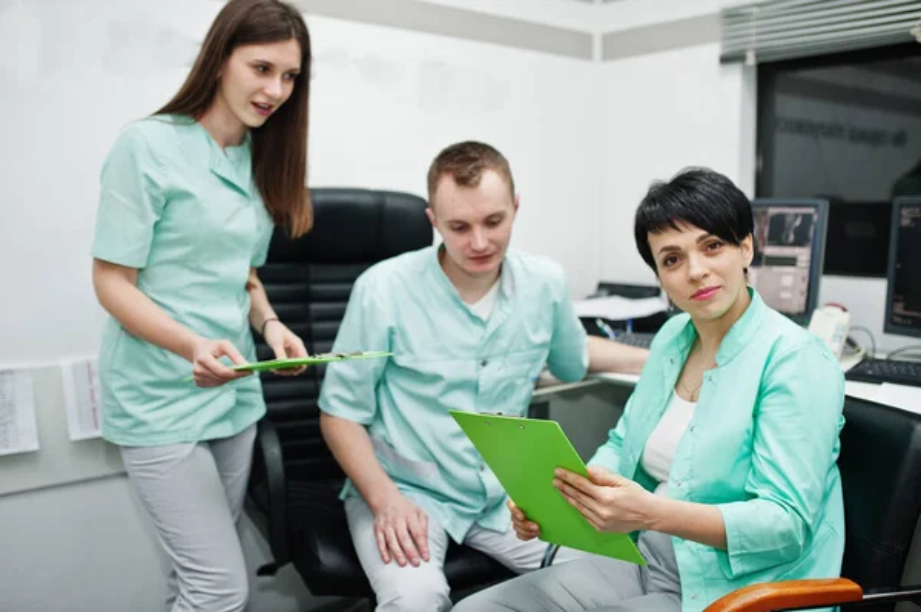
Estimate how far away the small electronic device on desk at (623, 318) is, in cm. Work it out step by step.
Edges: (576, 301), (669, 316)
Real size ~ 29.8 cm
Size in the image = sqrt((669 - 576)**2 + (316 - 301)**2) = 94 px
Focal length ~ 800 px
Distance = focal length * real size / size in the image = 800 * 29.8 / 94 = 253.6 cm
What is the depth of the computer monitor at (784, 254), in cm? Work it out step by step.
Edges: (805, 199), (800, 325)
Real size ~ 35.0 cm
Size in the image = sqrt((805 - 800)**2 + (325 - 199)**2) = 126 px
Distance = focal length * real size / size in the image = 800 * 35.0 / 126 = 222.2 cm
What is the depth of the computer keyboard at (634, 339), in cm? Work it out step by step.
Edges: (614, 338), (652, 341)
Real size ~ 11.0 cm
Size in the image = sqrt((652 - 614)**2 + (341 - 338)**2) = 38 px
Distance = focal length * real size / size in the image = 800 * 11.0 / 38 = 231.6 cm
